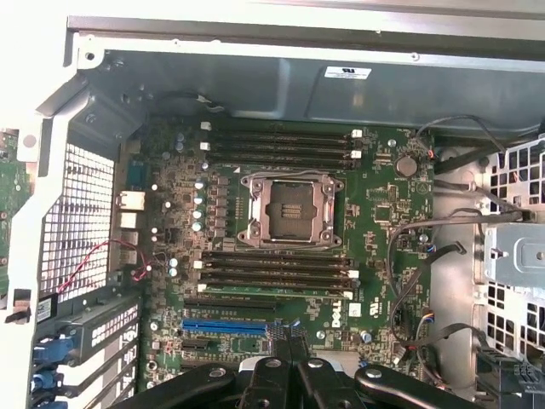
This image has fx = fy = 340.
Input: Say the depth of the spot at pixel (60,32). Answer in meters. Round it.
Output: 0.19 meters
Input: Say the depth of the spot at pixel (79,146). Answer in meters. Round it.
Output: 0.25 meters
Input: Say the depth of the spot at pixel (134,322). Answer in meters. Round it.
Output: 0.32 meters
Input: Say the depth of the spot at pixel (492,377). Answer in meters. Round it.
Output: 0.27 meters
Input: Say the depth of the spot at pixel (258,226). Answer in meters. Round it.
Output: 0.34 meters
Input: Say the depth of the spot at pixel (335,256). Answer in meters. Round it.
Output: 0.33 meters
